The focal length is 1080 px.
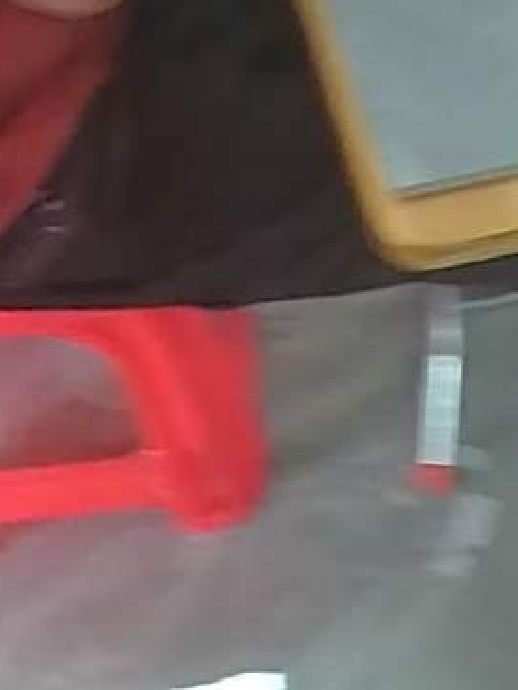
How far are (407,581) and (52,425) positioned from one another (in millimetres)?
457

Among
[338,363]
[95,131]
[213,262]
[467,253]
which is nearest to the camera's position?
[467,253]

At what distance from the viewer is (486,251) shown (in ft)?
1.653

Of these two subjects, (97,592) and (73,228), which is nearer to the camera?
(73,228)

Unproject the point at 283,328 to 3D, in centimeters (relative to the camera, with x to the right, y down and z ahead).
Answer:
(3.1, -2.0, 133.1)

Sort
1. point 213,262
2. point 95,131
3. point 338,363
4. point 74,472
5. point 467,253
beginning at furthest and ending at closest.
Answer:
point 338,363 → point 74,472 → point 213,262 → point 95,131 → point 467,253

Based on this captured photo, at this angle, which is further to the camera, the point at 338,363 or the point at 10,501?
the point at 338,363

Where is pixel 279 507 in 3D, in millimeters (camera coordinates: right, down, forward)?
(24, 183, 1214)

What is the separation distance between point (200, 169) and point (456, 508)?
0.616 meters

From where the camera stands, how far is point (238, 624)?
1143 mm

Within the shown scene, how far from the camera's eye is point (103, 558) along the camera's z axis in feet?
3.884

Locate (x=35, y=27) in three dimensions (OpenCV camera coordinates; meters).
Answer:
(-0.127, -0.181, 0.632)

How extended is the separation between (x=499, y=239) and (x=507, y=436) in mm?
769

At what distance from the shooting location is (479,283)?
1.103 metres

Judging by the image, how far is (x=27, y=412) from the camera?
1.300m

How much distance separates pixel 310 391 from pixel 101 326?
1.331 ft

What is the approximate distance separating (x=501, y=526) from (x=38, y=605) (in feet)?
1.682

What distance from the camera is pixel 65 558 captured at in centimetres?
119.5

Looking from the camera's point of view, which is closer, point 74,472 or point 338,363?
point 74,472

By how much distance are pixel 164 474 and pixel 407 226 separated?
2.144 ft

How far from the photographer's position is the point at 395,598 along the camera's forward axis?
1157 mm

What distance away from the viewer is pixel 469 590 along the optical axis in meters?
1.148

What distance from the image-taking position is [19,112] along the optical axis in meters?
0.688
